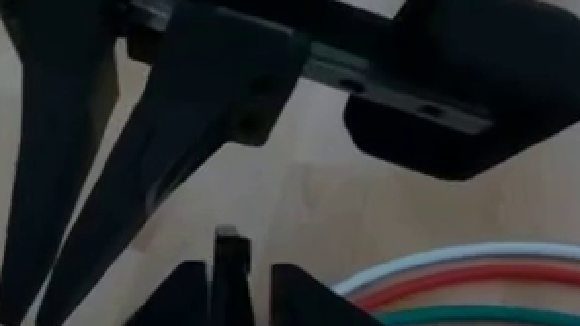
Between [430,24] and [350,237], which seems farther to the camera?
[350,237]

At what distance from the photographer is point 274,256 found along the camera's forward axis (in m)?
0.259

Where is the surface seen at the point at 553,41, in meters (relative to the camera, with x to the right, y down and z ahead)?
(0.057, -0.027, 0.154)

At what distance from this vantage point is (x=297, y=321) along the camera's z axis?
3.30 inches

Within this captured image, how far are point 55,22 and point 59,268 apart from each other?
5.7 centimetres

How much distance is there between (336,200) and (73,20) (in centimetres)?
16.8

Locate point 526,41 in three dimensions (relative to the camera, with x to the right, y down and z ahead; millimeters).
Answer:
(51, -27, 152)

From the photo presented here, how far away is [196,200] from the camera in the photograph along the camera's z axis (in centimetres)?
27.3

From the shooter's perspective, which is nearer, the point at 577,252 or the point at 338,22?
the point at 338,22

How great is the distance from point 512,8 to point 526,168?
0.573ft

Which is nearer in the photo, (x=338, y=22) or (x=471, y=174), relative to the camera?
(x=338, y=22)

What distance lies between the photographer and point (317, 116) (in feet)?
1.069

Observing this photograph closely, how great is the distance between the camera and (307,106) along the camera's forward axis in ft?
1.083

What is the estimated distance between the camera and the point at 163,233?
257 mm

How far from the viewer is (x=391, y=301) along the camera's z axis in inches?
9.86

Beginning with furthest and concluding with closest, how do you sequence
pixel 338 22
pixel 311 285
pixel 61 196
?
pixel 338 22, pixel 61 196, pixel 311 285

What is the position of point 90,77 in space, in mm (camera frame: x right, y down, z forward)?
(-46, -20, 141)

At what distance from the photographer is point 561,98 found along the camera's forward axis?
15.1 cm

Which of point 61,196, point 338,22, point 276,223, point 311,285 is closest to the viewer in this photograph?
point 311,285

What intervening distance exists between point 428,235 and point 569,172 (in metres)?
0.084

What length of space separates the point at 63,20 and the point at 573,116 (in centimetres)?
11.6

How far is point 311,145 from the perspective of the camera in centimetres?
31.0

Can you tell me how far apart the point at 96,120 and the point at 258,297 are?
0.119 metres
